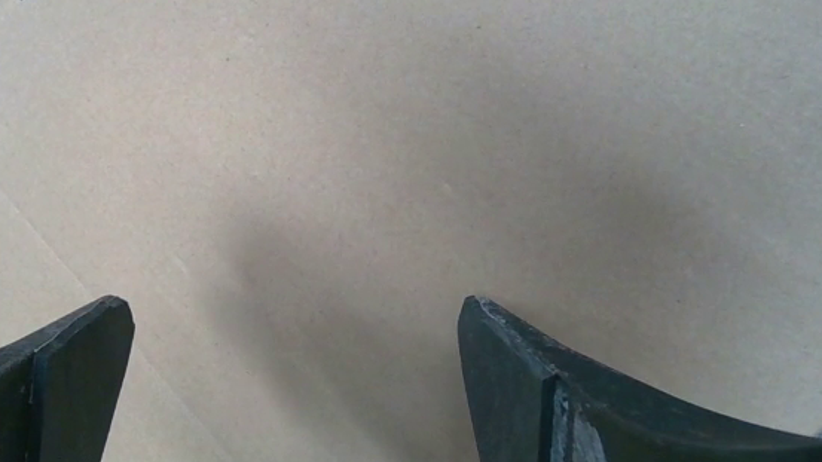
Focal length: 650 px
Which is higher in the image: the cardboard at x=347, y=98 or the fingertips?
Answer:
the cardboard at x=347, y=98
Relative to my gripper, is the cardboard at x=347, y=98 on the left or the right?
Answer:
right
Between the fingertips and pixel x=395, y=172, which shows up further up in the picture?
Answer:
pixel x=395, y=172
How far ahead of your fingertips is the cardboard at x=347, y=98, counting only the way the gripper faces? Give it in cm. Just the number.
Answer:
5.5
